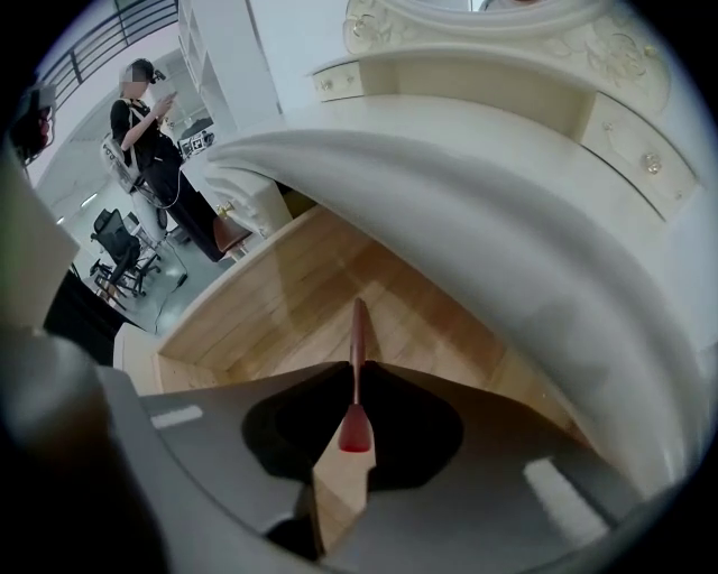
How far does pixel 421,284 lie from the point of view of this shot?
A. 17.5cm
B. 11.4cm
A
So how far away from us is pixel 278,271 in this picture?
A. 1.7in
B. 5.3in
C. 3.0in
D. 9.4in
B
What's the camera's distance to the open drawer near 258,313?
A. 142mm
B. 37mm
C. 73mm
A
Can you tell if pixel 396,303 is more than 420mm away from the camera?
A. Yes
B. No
B
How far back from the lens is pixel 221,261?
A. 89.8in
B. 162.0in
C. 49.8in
C
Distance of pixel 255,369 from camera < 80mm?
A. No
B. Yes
A
